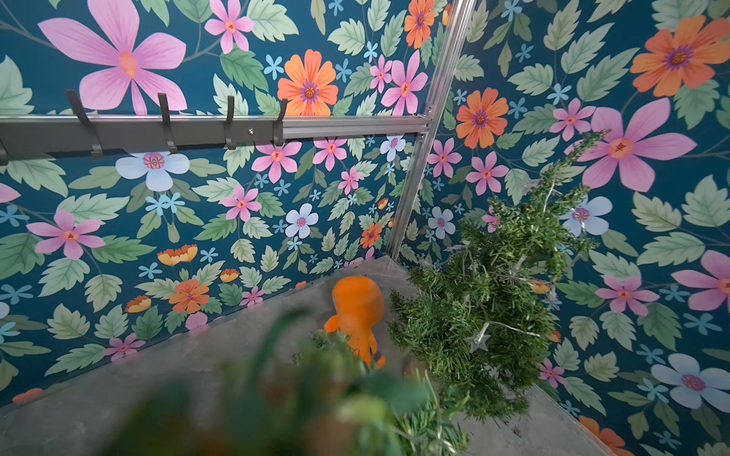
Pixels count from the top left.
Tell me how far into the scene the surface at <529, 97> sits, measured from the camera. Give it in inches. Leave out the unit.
20
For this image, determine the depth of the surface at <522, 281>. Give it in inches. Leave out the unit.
12
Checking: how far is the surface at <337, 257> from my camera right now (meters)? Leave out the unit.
0.73
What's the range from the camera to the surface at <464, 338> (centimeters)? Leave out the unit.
34
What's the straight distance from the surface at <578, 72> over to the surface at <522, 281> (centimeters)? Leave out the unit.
38
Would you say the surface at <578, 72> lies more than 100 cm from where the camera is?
no
